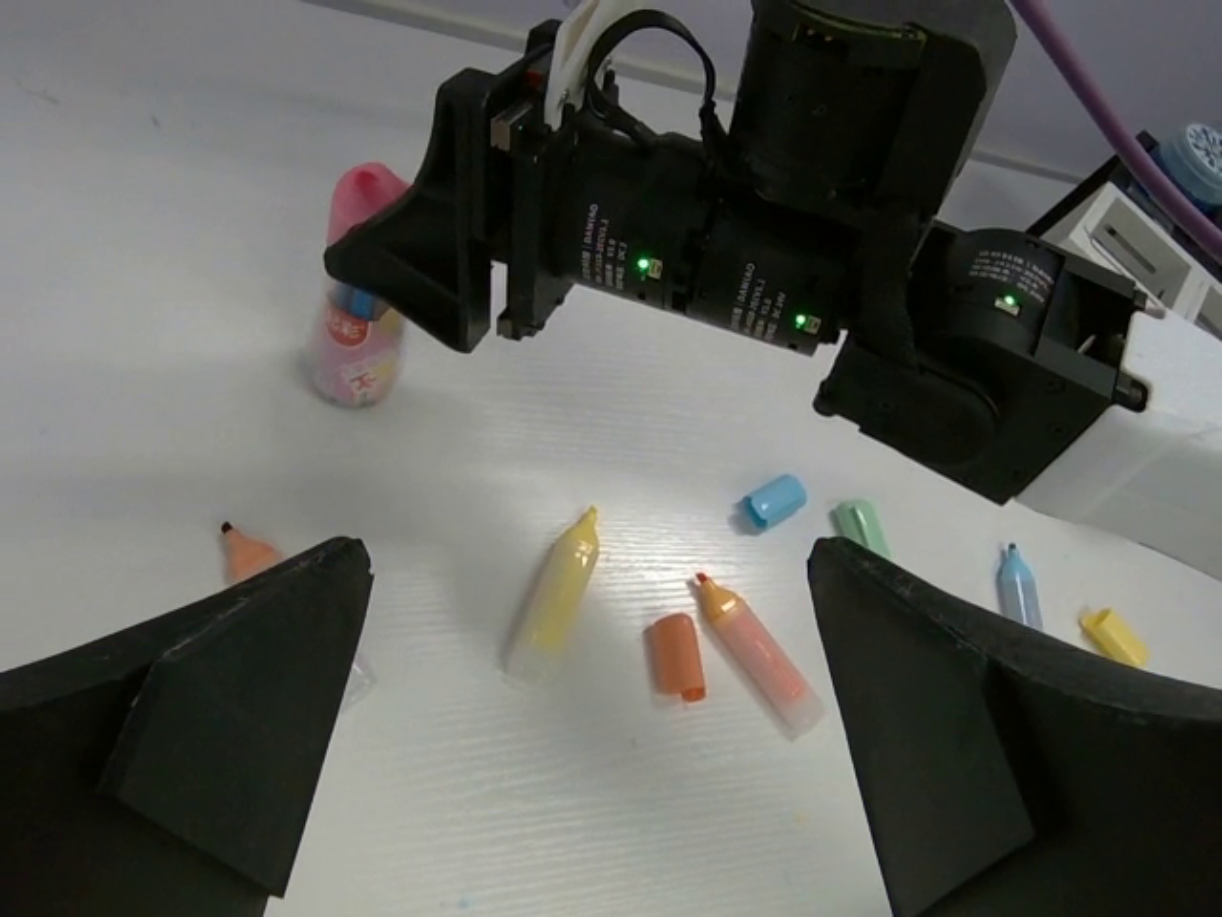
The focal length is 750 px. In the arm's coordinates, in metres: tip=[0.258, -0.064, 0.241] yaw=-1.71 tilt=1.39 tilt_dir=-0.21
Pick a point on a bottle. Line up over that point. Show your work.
Bottle: pixel (354, 358)
Going straight down, the gripper lands at: (434, 728)
Gap right in the image ≈ -0.061 m
Gap up in the image ≈ 0.158 m
Image right, in the arm's axes = (cos(yaw), sin(yaw)) = (cos(-1.71), sin(-1.71)) = (-0.139, -0.990)
Image up, in the arm's axes = (-sin(yaw), cos(yaw)) = (0.990, -0.139)
Move = gap right * image right + gap up * image up = -0.061 * (-0.139, -0.990) + 0.158 * (0.990, -0.139) = (0.165, 0.038) m
New position = tip + move = (0.258, -0.064) + (0.165, 0.038) = (0.423, -0.026) m
Distance to move = sqrt(0.165^2 + 0.038^2) = 0.169 m
Lined up before the move (within 0.02 m)? 0.169 >= 0.02, so no
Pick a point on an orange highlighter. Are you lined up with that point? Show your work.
Orange highlighter: pixel (745, 635)
Going straight down, the gripper lands at: (434, 728)
Gap right in the image ≈ 0.162 m
Gap up in the image ≈ 0.056 m
Image right, in the arm's axes = (cos(yaw), sin(yaw)) = (cos(-1.71), sin(-1.71)) = (-0.139, -0.990)
Image up, in the arm's axes = (-sin(yaw), cos(yaw)) = (0.990, -0.139)
Move = gap right * image right + gap up * image up = 0.162 * (-0.139, -0.990) + 0.056 * (0.990, -0.139) = (0.033, -0.168) m
New position = tip + move = (0.258, -0.064) + (0.033, -0.168) = (0.291, -0.232) m
Distance to move = sqrt(0.033^2 + (-0.168)^2) = 0.171 m
Lined up (within 0.02 m)? 0.171 >= 0.02, so no
